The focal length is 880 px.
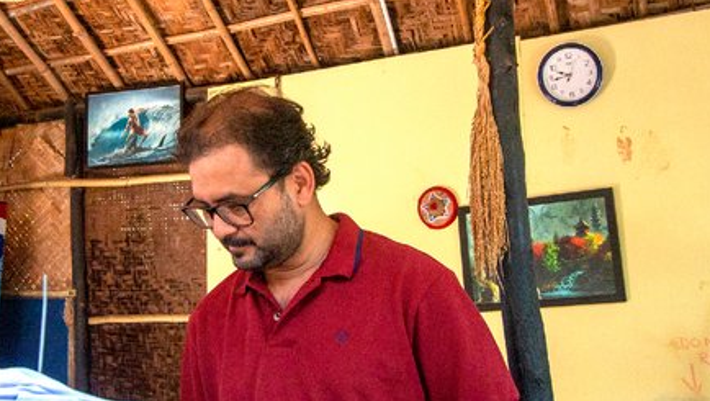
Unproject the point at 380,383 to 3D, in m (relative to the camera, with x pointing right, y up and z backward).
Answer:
(0.05, -0.37, -1.81)

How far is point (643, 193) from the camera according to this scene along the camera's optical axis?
423 cm

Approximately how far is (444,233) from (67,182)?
253cm

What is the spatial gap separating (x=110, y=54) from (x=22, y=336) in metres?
1.99

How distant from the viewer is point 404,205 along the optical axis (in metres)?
4.72

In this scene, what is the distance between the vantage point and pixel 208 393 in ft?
6.77

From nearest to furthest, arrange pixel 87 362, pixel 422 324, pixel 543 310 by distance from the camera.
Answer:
pixel 422 324 → pixel 543 310 → pixel 87 362

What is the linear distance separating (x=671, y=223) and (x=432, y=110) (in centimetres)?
132

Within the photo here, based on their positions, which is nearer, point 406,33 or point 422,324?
point 422,324

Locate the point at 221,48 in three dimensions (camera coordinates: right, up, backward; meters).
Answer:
(-0.79, 0.91, -5.16)

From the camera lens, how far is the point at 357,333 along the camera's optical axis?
1.85 meters

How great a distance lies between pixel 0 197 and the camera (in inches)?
231

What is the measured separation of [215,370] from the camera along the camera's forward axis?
205 cm

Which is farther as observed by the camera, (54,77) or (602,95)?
(54,77)

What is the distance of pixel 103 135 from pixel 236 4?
1269 millimetres

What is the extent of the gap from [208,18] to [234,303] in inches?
130

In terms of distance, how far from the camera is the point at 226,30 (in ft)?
16.4

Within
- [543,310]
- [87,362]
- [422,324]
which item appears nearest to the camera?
[422,324]

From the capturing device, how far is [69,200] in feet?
18.4

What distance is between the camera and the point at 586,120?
4.37 metres

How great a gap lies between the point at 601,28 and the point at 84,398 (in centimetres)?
372

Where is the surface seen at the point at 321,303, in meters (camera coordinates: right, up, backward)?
(-0.07, -0.22, -1.90)

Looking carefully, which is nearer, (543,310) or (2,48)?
(543,310)
